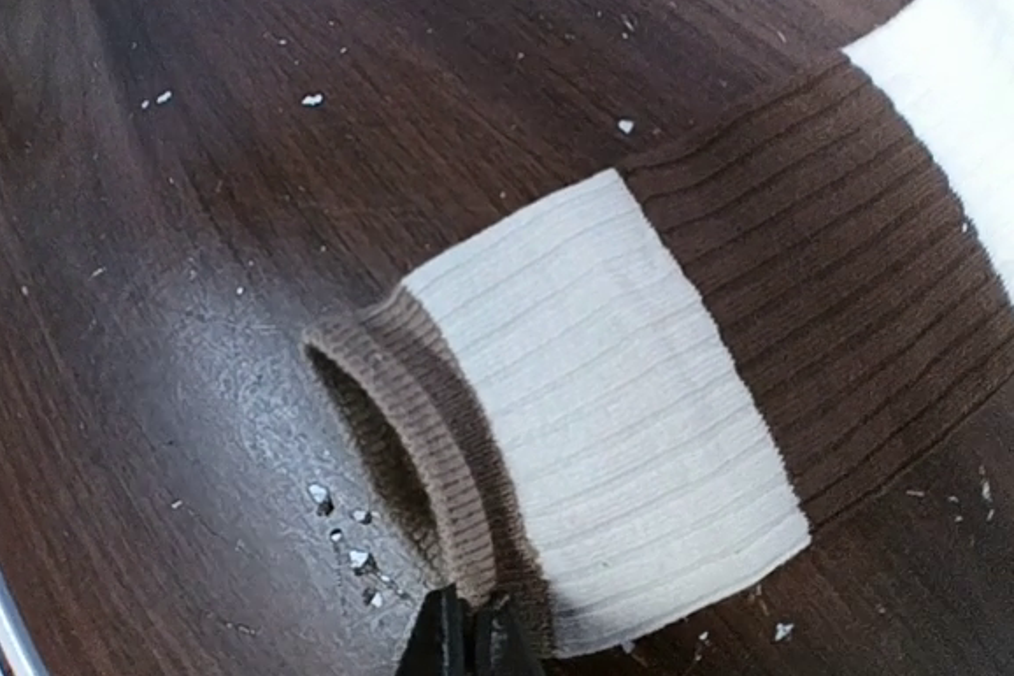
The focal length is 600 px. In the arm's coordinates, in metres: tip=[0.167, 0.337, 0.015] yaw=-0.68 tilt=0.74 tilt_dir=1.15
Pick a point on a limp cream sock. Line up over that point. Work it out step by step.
Limp cream sock: at (618, 401)
Going straight down, the gripper lands at: (478, 608)
Error right in the image ≈ 0.027 m
Error up in the image ≈ 0.037 m
Image right, in the arm's axes = (cos(yaw), sin(yaw)) = (cos(-0.68), sin(-0.68)) = (0.778, -0.629)
Image up, in the arm's axes = (-sin(yaw), cos(yaw)) = (0.629, 0.778)
Move = error right × image right + error up × image up = 0.027 × (0.778, -0.629) + 0.037 × (0.629, 0.778) = (0.044, 0.012) m
New position = tip + move = (0.167, 0.337) + (0.044, 0.012) = (0.211, 0.349) m
Distance to move = √(0.044² + 0.012²) = 0.046 m
Lined up to begin with (within 0.02 m)? 0.046 ≥ 0.02, so no
